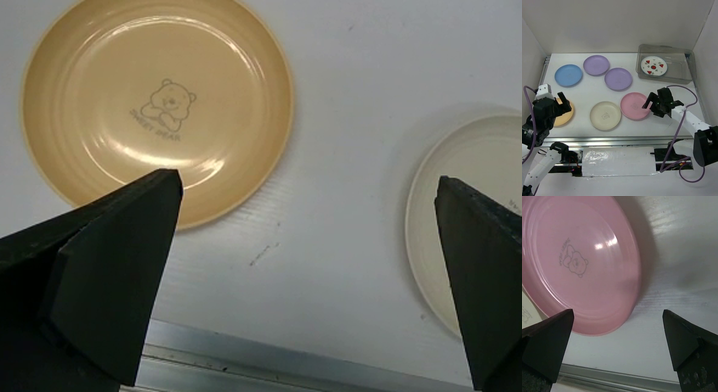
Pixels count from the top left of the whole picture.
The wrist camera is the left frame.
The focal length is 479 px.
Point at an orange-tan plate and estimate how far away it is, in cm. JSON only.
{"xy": [158, 103], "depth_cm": 37.5}
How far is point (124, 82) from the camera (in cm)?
37.2
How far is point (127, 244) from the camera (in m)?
0.11
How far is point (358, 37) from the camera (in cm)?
42.3
